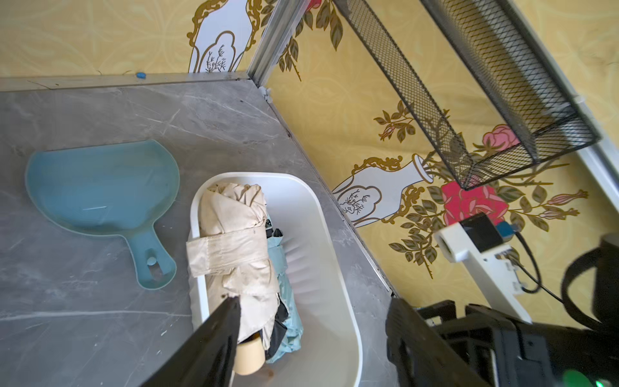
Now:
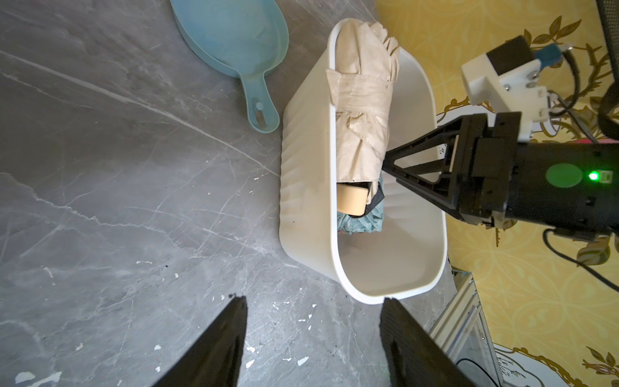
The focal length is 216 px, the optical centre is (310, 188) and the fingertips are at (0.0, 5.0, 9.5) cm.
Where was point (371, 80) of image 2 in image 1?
[236, 234]
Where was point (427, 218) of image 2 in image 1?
[340, 310]
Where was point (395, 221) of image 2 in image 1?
[319, 319]
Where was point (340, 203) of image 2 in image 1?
[235, 365]
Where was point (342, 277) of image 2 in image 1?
out of view
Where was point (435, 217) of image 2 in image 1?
[345, 308]
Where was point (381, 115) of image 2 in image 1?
[256, 259]
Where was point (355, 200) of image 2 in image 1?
[249, 357]
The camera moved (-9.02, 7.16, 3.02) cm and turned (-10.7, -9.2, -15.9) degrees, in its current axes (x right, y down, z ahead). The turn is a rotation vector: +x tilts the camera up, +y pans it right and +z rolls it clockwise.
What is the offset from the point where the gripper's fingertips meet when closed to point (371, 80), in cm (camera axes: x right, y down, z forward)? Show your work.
In image 1: (236, 234)
Lens distortion: small
With the camera's turn undone = (236, 234) rotated by (10.7, 9.2, 15.9) degrees = (270, 176)
Parallax in x = 270 − 371 = -101 px
Pixels from centre = 270 − 310 = -40 px
Depth = (focal length × move right − pixels from centre × move ahead) / parallax = (216 × (-9.02) − (-40) × 3.02) / (-101) = (-1948.32 − (-120.8)) / (-101) = -1827.52 / (-101) = 18.1 cm
Right of the camera ≈ 5.1 cm
Down from the camera ≈ -8.5 cm
Offset = (right, down, depth) − fingertips = (5.1, -8.5, 18.1) − (0.0, 5.0, 9.5) = (5.1, -13.5, 8.6) cm
Between the fingers? no
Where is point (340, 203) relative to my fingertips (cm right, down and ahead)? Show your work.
In image 1: (235, 365)
Lens distortion: small
With the camera's turn undone = (235, 365) rotated by (10.7, 9.2, 15.9) degrees = (245, 282)
Parallax in x = 245 − 340 = -95 px
Pixels from centre = 245 − 310 = -65 px
Depth = (focal length × move right − pixels from centre × move ahead) / parallax = (216 × (-9.02) − (-65) × 3.02) / (-95) = (-1948.32 − (-196.3)) / (-95) = -1752.02 / (-95) = 18.4 cm
Right of the camera = (x − centre x) × depth / focal length = (340 − 310) × 18.4 / 216 = 2.6 cm
Down from the camera = (y − centre y) × depth / focal length = (203 − 188) × 18.4 / 216 = 1.3 cm
Offset = (right, down, depth) − fingertips = (2.6, 1.3, 18.4) − (0.0, 5.0, 9.5) = (2.6, -3.7, 8.9) cm
Between the fingers? no
